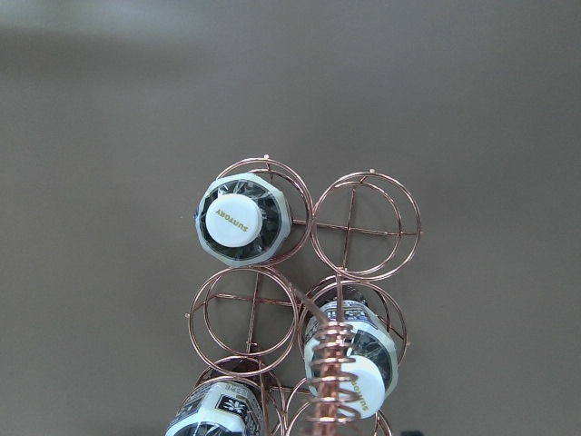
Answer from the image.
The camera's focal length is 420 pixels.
- Along the viewing direction, how far away is pixel (332,65)? In cm, please.
= 45.3
- Along the viewing direction, how far away is pixel (395,36)? In cm, please.
= 45.5
- Along the viewing direction, how far away is pixel (415,226)? In cm, please.
= 44.9
